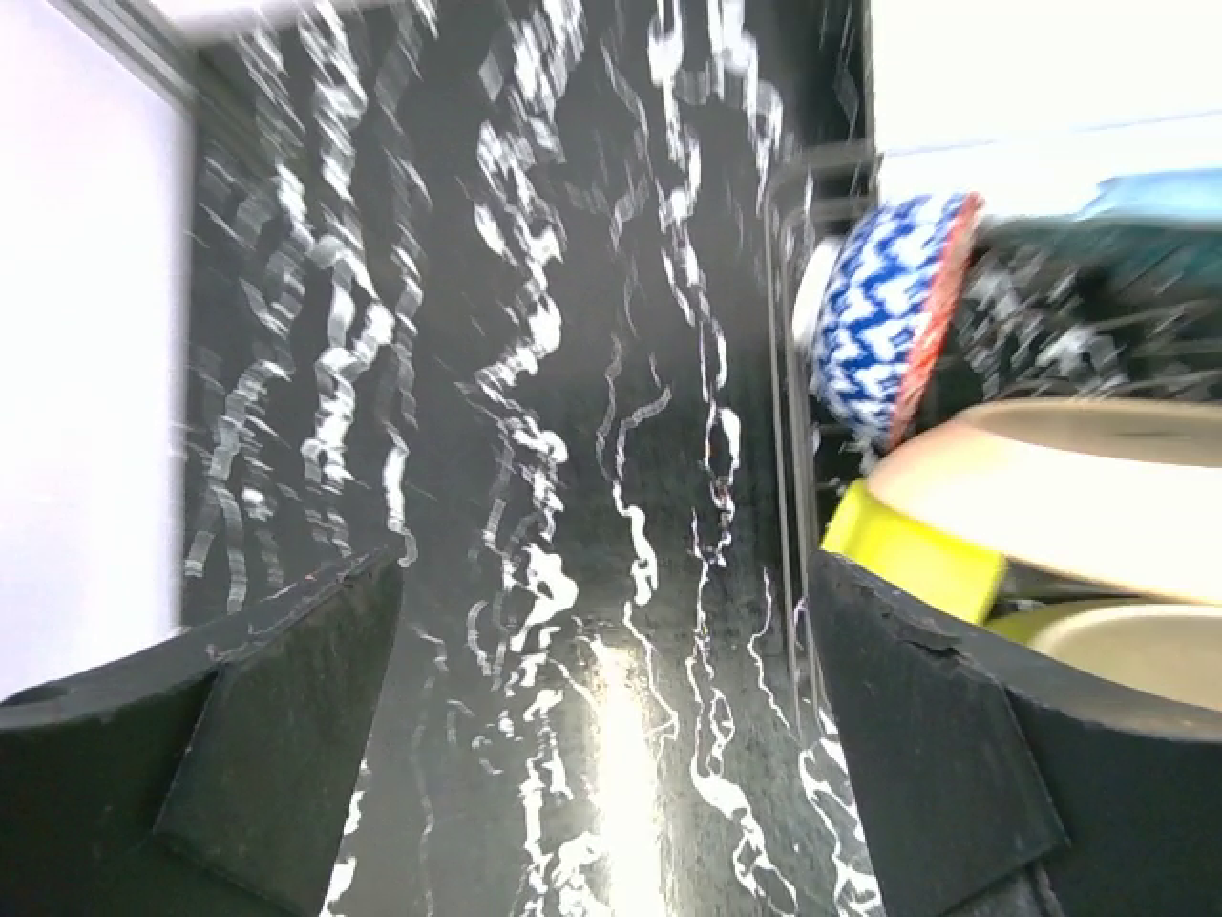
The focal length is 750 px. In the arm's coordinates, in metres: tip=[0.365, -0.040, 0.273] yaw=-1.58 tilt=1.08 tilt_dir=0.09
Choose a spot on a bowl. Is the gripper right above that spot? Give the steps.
Bowl: pixel (883, 314)
Where the gripper would land: (688, 598)
Error right in the picture ≈ 0.082 m
Error up in the picture ≈ 0.103 m
Picture right, in the arm's axes = (cos(yaw), sin(yaw)) = (cos(-1.58), sin(-1.58)) = (-0.009, -1.000)
Picture up, in the arm's axes = (-sin(yaw), cos(yaw)) = (1.000, -0.009)
Move = error right × picture right + error up × picture up = 0.082 × (-0.009, -1.000) + 0.103 × (1.000, -0.009) = (0.102, -0.083) m
Goal = tip + move = (0.365, -0.040) + (0.102, -0.083) = (0.467, -0.123) m
Distance to move = √(0.102² + (-0.083)²) = 0.132 m
Lined up (within 0.02 m)? 0.132 ≥ 0.02, so no
